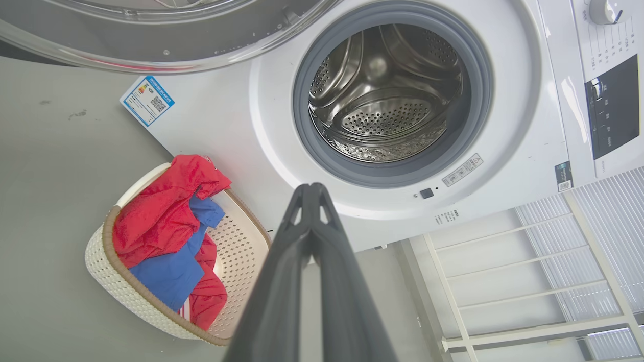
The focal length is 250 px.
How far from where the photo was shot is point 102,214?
0.440 m

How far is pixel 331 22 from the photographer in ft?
1.263

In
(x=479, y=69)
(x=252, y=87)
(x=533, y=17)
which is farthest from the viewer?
(x=252, y=87)

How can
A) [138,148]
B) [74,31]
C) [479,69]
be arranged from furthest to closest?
1. [138,148]
2. [479,69]
3. [74,31]

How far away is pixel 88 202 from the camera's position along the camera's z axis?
429 millimetres

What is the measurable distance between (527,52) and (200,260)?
670 mm

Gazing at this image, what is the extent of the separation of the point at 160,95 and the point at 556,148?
0.743 metres

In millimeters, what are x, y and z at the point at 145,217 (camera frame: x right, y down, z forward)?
(-269, 56, 377)

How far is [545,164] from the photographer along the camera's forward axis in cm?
42.7

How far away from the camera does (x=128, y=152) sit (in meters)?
0.518

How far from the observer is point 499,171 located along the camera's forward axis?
45.8 centimetres

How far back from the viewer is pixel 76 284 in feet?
1.247

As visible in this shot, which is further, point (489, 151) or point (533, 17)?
point (489, 151)

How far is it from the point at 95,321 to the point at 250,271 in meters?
0.263

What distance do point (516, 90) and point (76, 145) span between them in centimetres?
77.1

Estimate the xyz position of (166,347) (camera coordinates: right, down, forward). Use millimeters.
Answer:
(-286, 308, 451)

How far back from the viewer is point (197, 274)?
45.9 centimetres

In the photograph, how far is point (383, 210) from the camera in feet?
1.874

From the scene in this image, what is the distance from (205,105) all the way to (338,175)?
304mm

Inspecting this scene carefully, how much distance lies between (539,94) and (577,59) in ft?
0.210

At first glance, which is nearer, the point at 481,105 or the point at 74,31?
the point at 74,31

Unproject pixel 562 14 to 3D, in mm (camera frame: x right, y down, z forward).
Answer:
(326, -226, 311)

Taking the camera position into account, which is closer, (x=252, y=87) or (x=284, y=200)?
(x=252, y=87)
